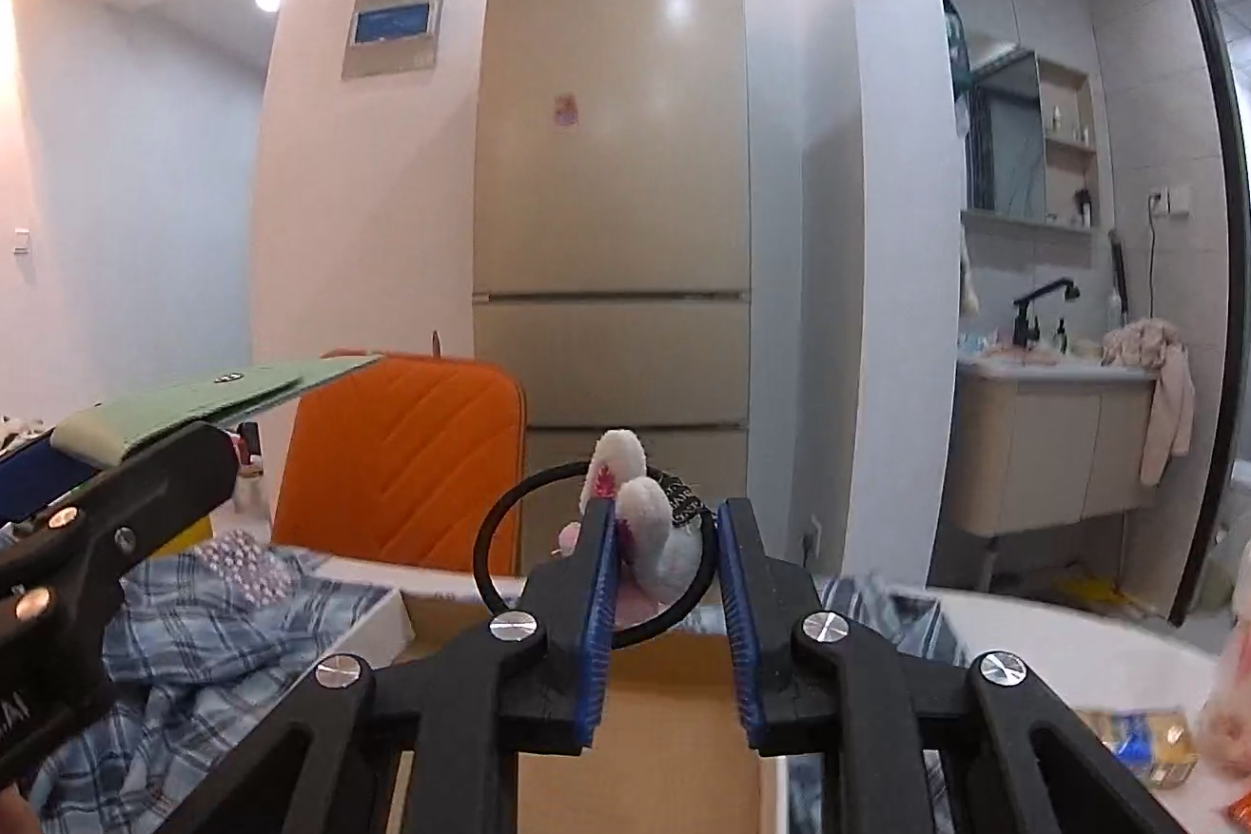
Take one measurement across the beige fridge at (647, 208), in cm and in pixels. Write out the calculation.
Physical size: about 50.5 cm
Opposite edges: (475, 208), (748, 208)
Size in the image = 748 - 475 = 273 px
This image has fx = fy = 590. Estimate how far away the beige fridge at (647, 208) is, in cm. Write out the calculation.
Distance = focal length * physical size / size in the image = 590 * 50.5 / 273 = 109.1 cm
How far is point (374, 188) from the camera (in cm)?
146.7
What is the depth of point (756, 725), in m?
0.066
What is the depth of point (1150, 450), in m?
1.208
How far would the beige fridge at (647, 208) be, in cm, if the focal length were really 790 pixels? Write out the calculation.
Distance = focal length * physical size / size in the image = 790 * 50.5 / 273 = 146.1 cm
